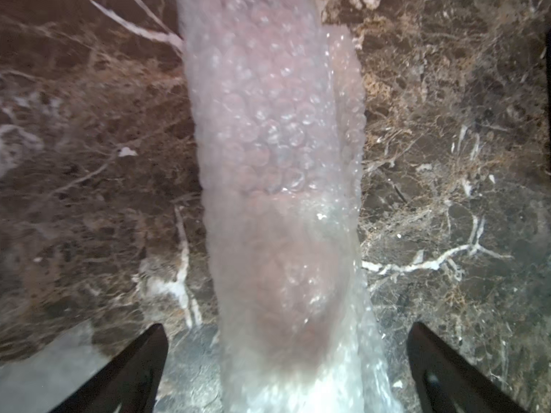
The real-world distance between the point at (451, 407) and the point at (502, 402) is approximately 2.5 centimetres.
The point at (361, 200) appears at a camera distance of 17.7 centimetres.
In camera coordinates, the point at (56, 277) has a depth of 13.6 centimetres.
